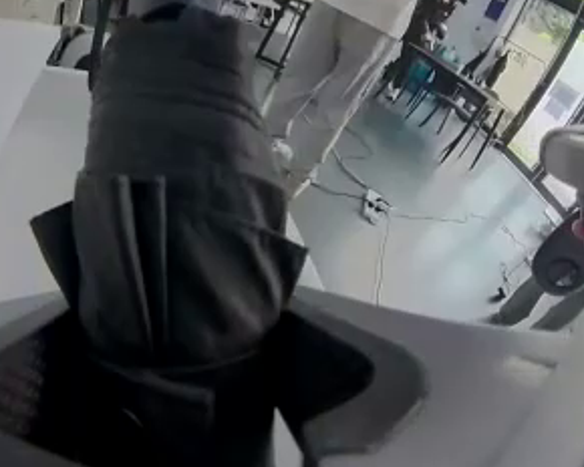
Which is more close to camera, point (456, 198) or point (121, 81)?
point (121, 81)
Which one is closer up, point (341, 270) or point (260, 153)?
point (260, 153)
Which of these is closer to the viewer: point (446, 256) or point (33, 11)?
point (33, 11)
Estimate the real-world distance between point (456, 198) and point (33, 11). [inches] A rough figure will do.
124 inches
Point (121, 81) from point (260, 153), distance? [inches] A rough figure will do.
2 inches
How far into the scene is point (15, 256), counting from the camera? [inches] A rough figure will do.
8 inches
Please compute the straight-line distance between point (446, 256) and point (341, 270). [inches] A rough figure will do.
37 inches
